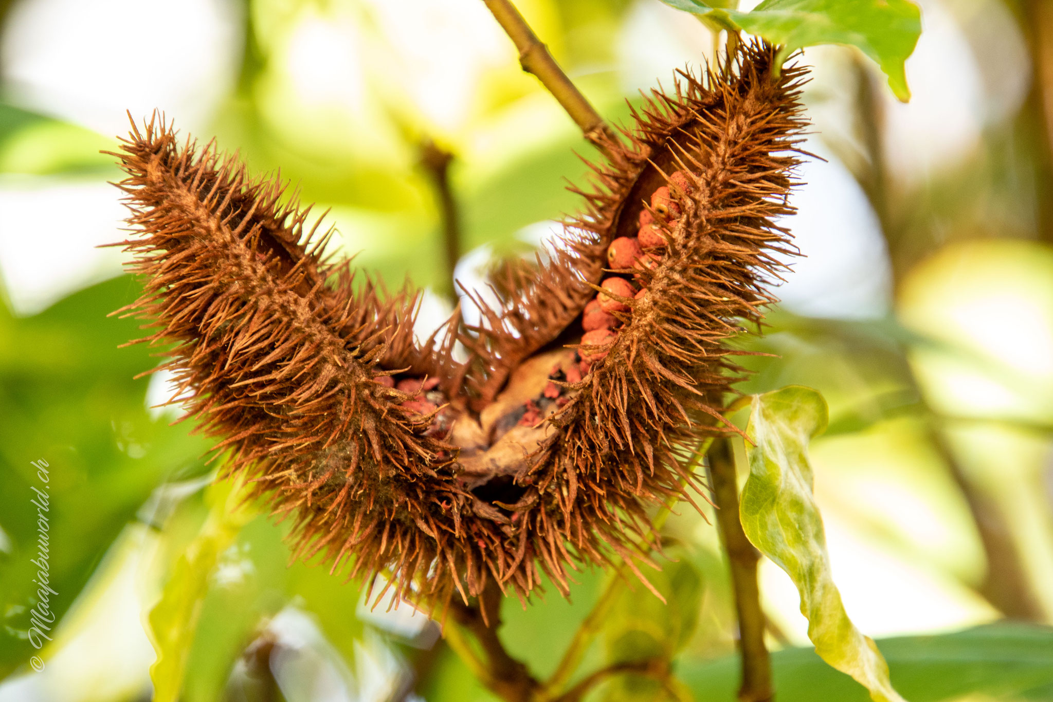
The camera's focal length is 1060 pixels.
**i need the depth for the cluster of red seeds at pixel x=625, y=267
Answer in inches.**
about 3.5 in

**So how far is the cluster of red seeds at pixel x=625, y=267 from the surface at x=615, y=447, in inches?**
about 0.6 in

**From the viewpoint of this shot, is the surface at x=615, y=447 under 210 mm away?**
yes

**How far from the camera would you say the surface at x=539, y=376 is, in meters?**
about 0.095 m

